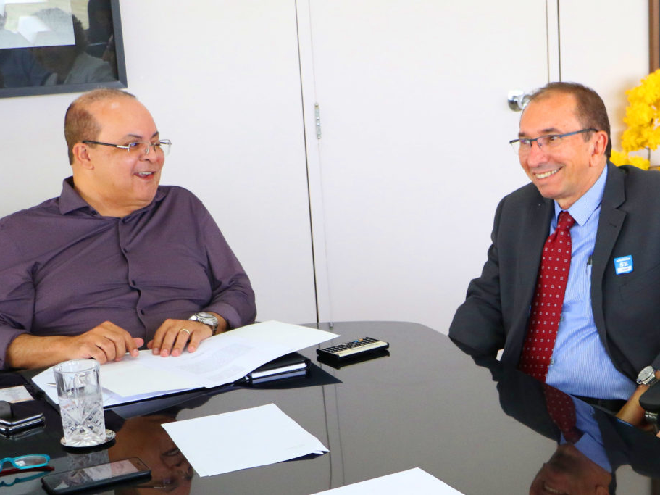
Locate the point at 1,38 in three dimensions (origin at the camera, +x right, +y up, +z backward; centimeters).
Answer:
(-119, 75, -269)

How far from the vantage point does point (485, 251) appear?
3511mm

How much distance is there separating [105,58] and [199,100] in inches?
15.3

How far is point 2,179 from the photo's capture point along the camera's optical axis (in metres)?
2.77

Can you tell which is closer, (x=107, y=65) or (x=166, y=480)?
(x=166, y=480)

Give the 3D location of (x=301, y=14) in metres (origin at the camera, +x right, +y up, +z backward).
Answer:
(-0.12, 0.98, -3.10)

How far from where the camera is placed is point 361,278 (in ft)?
11.0

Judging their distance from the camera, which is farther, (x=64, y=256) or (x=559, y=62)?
(x=559, y=62)

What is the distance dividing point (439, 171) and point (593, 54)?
0.97m

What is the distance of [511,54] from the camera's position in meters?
3.40

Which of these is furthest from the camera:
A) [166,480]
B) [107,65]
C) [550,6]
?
[550,6]

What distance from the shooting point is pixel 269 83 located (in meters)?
3.09

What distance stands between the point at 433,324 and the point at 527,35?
55.8 inches

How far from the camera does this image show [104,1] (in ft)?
9.16

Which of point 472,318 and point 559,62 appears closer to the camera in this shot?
point 472,318

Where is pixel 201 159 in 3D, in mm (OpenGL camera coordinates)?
(-523, 358, -3027)

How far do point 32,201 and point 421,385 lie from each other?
6.43 feet

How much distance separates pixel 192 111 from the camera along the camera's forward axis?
2993 mm

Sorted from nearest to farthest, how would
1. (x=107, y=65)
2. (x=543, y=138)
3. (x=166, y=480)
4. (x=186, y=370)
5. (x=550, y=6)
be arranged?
(x=166, y=480) < (x=186, y=370) < (x=543, y=138) < (x=107, y=65) < (x=550, y=6)

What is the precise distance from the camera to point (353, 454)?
1123 millimetres

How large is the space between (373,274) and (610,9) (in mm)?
1713

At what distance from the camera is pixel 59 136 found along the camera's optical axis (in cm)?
282

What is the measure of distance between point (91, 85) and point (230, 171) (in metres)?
0.63
